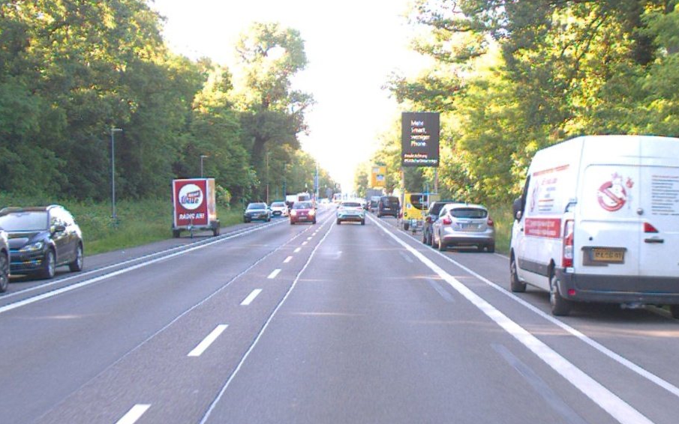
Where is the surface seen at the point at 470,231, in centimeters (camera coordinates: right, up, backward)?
(407, -57, -3764)

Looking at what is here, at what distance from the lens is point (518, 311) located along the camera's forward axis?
684 inches

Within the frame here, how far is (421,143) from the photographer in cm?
7215

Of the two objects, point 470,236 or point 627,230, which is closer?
point 627,230

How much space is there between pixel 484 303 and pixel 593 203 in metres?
3.22

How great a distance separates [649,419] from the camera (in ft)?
28.6

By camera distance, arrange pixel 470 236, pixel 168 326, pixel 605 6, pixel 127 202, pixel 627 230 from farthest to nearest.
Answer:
pixel 127 202, pixel 605 6, pixel 470 236, pixel 627 230, pixel 168 326

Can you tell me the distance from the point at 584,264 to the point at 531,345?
10.8ft

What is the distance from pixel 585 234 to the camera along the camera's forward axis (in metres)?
16.2

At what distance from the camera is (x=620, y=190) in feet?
53.0

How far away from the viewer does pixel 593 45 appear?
6096 cm

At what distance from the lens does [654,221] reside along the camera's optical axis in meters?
16.1

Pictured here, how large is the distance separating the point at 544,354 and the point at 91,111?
192 ft

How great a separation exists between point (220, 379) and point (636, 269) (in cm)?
753

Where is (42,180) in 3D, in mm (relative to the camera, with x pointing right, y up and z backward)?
(-16252, 1687, -66974)

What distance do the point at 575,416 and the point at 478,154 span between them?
226ft

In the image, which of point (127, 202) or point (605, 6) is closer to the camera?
point (605, 6)

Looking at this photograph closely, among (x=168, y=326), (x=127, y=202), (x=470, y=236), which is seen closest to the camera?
(x=168, y=326)

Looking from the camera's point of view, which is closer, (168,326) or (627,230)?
(168,326)

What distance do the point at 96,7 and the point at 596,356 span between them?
149 feet

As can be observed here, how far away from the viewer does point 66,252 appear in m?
26.8

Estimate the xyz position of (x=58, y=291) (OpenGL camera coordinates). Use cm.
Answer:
(-500, -135, -2177)

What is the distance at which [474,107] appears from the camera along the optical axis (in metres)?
73.7
